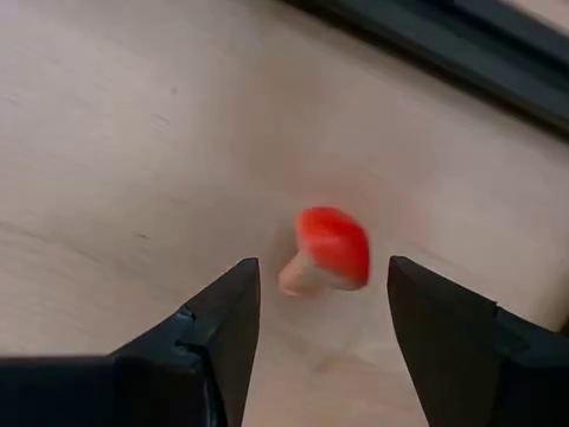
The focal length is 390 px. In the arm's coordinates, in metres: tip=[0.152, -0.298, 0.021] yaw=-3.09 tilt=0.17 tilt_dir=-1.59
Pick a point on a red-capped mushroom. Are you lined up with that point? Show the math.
Red-capped mushroom: at (332, 252)
Spot straight below the gripper: (315, 263)
Offset right in the picture: about 0.005 m
Offset up in the picture: about 0.004 m
Picture right, in the arm's axes = (cos(yaw), sin(yaw)) = (cos(-3.09), sin(-3.09)) = (-0.999, -0.052)
Picture up, in the arm's axes = (-sin(yaw), cos(yaw)) = (0.052, -0.999)
Move = offset right * picture right + offset up * picture up = 0.005 * (-0.999, -0.052) + 0.004 * (0.052, -0.999) = (-0.005, -0.004) m
Goal = tip + move = (0.152, -0.298) + (-0.005, -0.004) = (0.147, -0.302) m
Distance to move = sqrt((-0.005)^2 + (-0.004)^2) = 0.006 m
Lined up (within 0.02 m)? 0.006 < 0.02, so yes
